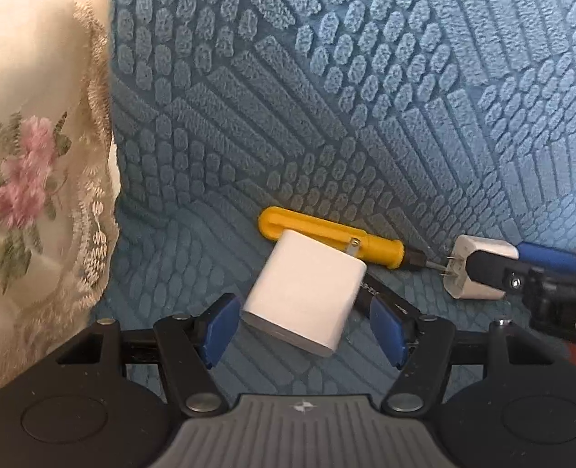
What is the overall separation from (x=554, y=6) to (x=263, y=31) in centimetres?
14.5

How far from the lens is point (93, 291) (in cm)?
16.0

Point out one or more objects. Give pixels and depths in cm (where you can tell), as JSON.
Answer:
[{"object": "large white plug adapter", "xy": [303, 293], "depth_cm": 16.8}, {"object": "cream embroidered floral cloth", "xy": [18, 162], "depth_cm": 9.6}, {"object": "yellow-handled screwdriver", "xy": [329, 240]}]

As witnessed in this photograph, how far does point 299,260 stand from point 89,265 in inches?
4.38

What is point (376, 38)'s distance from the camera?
5.01 inches

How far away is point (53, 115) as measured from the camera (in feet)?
0.367

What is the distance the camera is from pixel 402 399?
0.061 metres

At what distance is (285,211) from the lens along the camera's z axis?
207 mm

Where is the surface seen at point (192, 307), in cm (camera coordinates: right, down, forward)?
(-5.5, 4.2, 18.6)

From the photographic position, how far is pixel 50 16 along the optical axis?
9.3cm

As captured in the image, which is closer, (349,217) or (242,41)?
(242,41)

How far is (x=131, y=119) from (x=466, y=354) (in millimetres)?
168

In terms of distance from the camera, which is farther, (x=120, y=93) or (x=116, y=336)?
(x=120, y=93)

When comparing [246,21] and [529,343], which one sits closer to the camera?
[529,343]

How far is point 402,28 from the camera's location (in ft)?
0.405

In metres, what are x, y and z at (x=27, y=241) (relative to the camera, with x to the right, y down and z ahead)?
(-0.104, 0.004, 0.106)

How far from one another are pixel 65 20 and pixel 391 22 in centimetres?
14.2

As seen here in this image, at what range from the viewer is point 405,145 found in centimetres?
16.8
